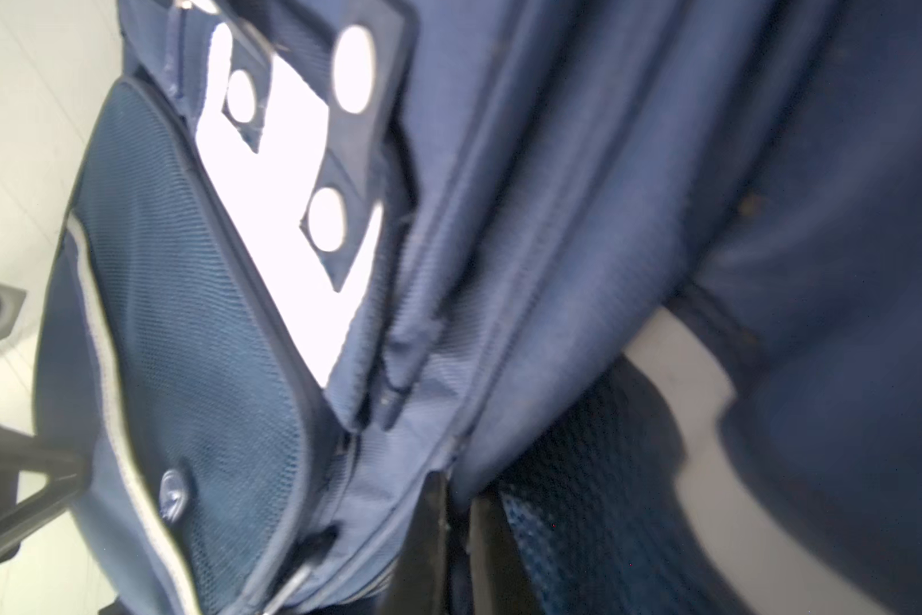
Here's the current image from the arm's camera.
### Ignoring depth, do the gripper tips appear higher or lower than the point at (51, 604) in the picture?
higher

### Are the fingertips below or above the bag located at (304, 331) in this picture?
below

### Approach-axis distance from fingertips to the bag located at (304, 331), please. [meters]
0.032 m

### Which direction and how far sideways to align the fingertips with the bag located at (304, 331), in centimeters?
4.3 cm to the left

